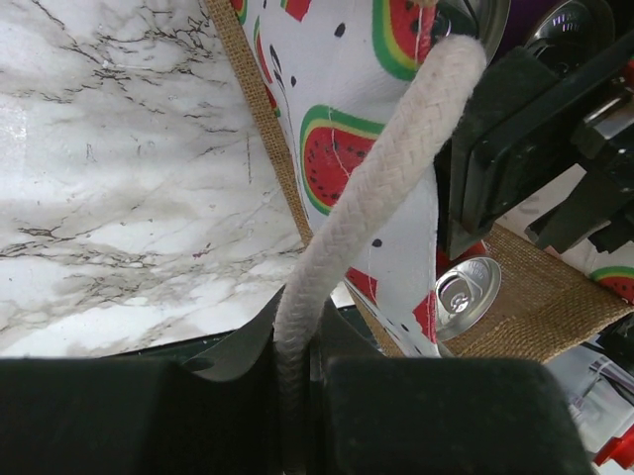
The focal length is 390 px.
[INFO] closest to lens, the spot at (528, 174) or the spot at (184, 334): The spot at (528, 174)
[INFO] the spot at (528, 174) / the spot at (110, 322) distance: 25.3 centimeters
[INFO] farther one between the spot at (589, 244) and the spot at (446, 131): The spot at (589, 244)
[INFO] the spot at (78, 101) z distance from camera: 18.1 centimeters
